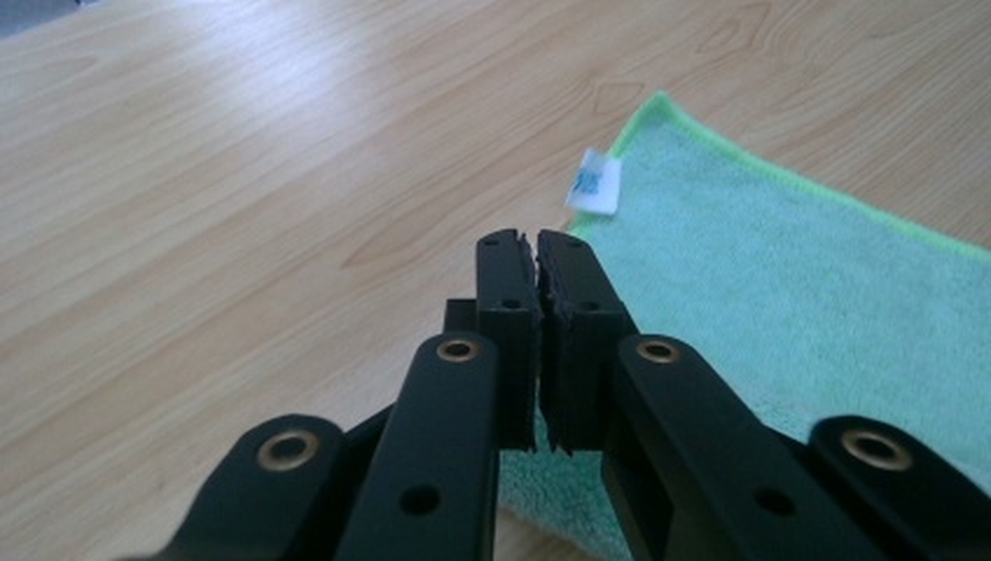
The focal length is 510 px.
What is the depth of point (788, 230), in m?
0.193
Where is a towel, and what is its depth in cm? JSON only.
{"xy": [828, 300], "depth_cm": 17.9}
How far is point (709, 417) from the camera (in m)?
0.064
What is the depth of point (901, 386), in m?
0.163
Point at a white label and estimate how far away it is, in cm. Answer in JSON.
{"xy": [592, 197], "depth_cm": 19.8}
